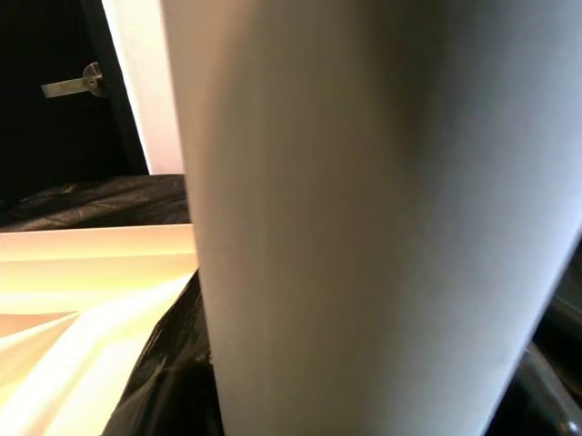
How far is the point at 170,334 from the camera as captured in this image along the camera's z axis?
66 mm

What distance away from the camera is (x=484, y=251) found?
52mm

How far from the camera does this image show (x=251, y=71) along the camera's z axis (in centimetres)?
4.9

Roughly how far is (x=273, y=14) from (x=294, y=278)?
0.036 meters

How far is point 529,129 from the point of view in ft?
0.156

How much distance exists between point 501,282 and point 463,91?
0.095 feet

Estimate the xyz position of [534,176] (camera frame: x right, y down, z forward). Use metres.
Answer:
(0.033, -0.005, 0.050)

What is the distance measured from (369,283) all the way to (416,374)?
19 mm

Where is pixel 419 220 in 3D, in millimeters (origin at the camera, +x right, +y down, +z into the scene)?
(18, 1, 50)

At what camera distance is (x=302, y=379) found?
62 mm

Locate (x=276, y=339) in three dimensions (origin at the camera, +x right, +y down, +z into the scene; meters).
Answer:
(-0.002, 0.021, 0.060)

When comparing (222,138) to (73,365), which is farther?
(73,365)

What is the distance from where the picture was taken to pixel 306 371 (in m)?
0.061

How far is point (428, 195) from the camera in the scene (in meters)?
0.049

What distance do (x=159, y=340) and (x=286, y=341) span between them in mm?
24

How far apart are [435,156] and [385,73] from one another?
0.012 meters

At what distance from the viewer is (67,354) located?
23.9 cm

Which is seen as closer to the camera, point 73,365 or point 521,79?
point 521,79

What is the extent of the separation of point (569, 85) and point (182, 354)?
0.226 ft

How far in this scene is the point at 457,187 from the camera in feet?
0.161

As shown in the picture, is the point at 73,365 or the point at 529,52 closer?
the point at 529,52
